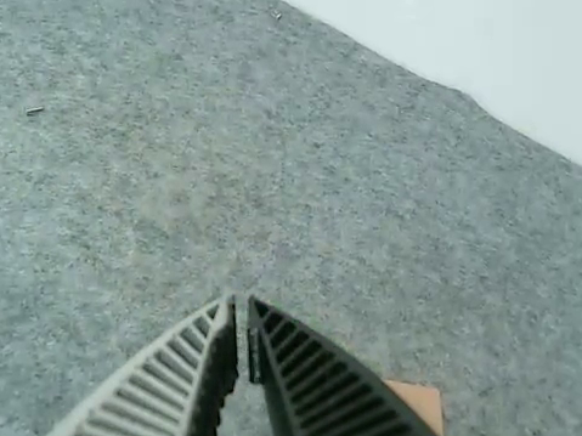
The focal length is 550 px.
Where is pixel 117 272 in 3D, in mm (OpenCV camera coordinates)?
(-78, 25, 246)

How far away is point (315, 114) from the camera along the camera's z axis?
1.159ft

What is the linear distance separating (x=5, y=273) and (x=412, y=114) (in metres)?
0.267

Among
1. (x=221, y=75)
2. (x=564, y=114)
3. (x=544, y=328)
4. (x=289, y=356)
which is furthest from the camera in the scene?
(x=564, y=114)

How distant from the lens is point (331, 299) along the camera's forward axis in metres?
0.264

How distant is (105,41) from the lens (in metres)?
0.347

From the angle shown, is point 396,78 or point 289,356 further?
point 396,78

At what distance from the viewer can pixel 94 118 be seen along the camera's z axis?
0.303m

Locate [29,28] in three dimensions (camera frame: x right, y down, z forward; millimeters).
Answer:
(-156, -113, 338)

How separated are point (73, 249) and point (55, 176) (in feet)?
0.149

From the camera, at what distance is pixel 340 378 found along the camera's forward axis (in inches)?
3.87

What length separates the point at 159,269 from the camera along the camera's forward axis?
252 millimetres

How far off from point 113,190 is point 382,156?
6.38 inches

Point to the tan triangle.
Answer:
(421, 401)

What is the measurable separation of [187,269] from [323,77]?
0.619ft

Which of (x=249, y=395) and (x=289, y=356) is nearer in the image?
(x=289, y=356)

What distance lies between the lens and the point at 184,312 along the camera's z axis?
0.241m

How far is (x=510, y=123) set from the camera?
1.313 ft
